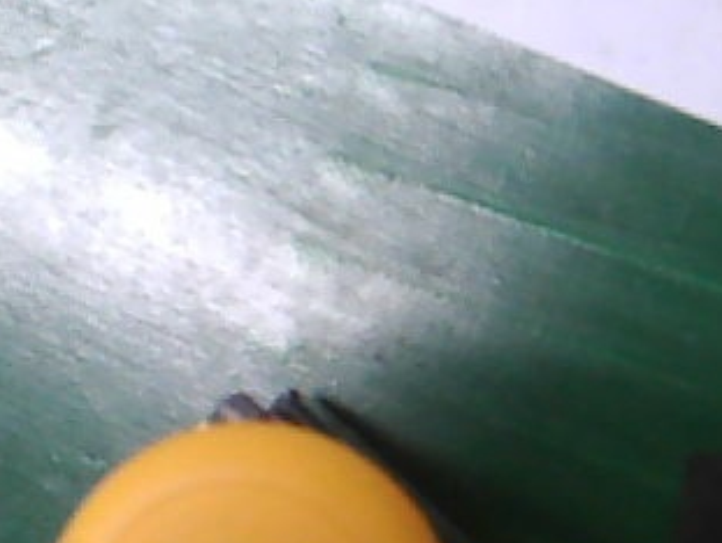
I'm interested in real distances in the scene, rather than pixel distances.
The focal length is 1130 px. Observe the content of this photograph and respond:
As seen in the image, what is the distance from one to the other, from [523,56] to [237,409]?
2.70 inches

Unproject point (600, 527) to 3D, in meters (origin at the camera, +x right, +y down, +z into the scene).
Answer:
(0.034, 0.037, 0.165)

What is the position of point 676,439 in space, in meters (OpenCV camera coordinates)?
(0.045, 0.024, 0.165)

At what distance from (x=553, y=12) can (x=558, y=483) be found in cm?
11.3

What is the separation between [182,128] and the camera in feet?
0.58

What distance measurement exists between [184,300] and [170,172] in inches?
0.79

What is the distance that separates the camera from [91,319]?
6.86 inches

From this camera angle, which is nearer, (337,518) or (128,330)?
(337,518)

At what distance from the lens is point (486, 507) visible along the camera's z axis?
16.7cm

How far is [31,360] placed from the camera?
174mm

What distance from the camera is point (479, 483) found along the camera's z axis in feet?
0.55

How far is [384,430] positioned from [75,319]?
0.05m

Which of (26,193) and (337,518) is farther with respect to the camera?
(26,193)

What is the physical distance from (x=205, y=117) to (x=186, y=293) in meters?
0.03

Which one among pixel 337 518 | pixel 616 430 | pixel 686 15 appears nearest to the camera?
pixel 337 518

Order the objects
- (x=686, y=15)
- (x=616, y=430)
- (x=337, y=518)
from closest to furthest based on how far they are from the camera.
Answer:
1. (x=337, y=518)
2. (x=616, y=430)
3. (x=686, y=15)

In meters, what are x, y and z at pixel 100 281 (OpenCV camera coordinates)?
(-0.040, 0.002, 0.175)

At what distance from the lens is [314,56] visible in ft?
0.57

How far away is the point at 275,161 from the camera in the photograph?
0.17 meters

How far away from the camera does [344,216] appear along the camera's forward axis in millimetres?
172

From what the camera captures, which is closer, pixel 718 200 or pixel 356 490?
pixel 356 490

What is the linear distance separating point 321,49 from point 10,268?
0.194ft

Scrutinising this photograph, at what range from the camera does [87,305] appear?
0.573 feet
